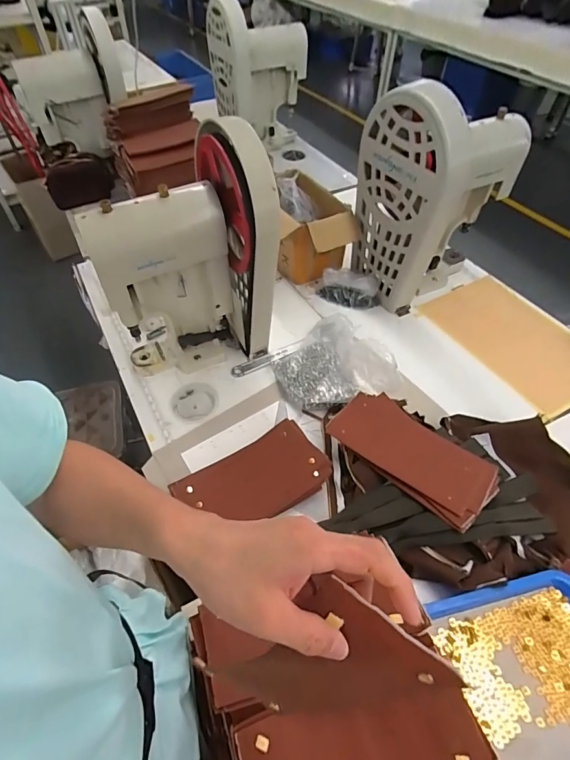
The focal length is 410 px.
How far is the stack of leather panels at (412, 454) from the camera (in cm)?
72.4
